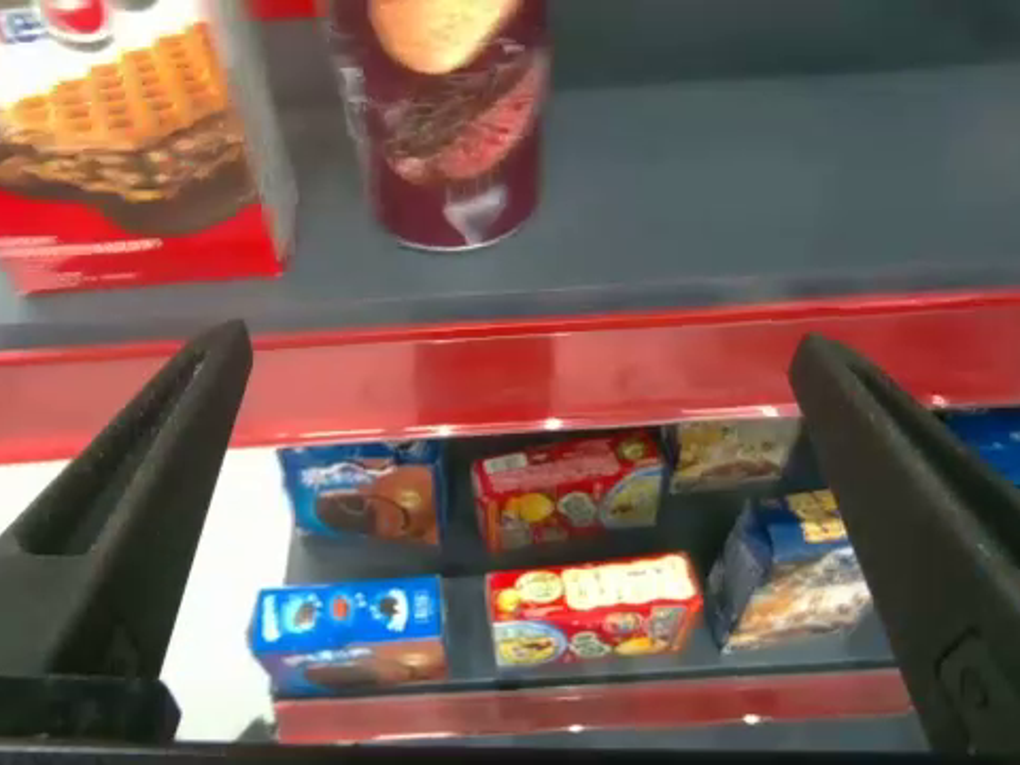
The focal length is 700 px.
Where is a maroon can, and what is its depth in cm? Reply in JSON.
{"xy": [447, 117], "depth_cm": 19.5}
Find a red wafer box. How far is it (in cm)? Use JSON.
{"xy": [126, 147], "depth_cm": 18.6}
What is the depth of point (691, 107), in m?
0.286
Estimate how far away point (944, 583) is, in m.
0.084
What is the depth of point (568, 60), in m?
0.315
